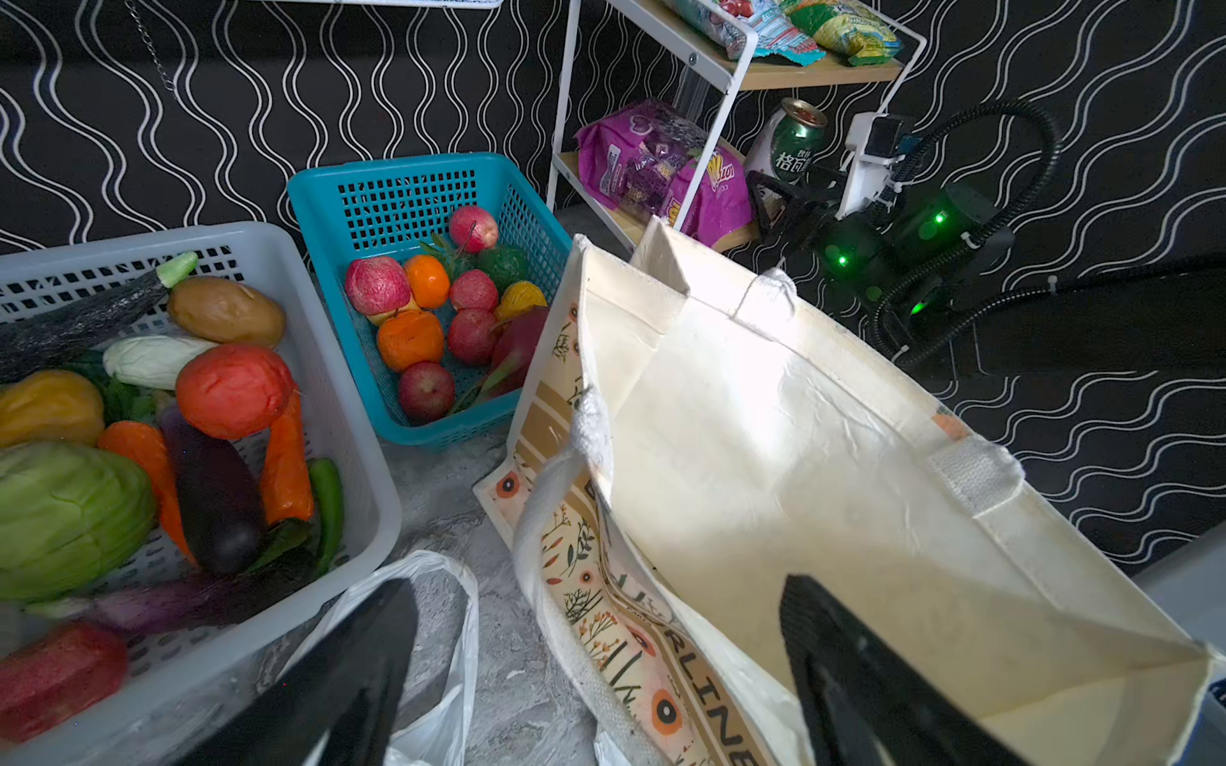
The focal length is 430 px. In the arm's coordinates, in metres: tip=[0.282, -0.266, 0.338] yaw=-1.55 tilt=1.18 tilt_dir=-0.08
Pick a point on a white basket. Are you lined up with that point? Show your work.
White basket: pixel (345, 410)
Where the gripper would land if lowered straight down: (503, 710)
Offset right in the picture ≈ -0.152 m
Offset up in the picture ≈ 0.169 m
Picture right, in the arm's axes = (cos(yaw), sin(yaw)) = (cos(-1.55), sin(-1.55)) = (0.021, -1.000)
Picture up, in the arm's axes = (-sin(yaw), cos(yaw)) = (1.000, 0.021)
Move = offset right × picture right + offset up × picture up = -0.152 × (0.021, -1.000) + 0.169 × (1.000, 0.021) = (0.166, 0.156) m
Goal = tip + move = (0.282, -0.266) + (0.166, 0.156) = (0.448, -0.110) m
Length of the move = √(0.166² + 0.156²) = 0.228 m
Lined up (within 0.02 m)? 0.228 ≥ 0.02, so no
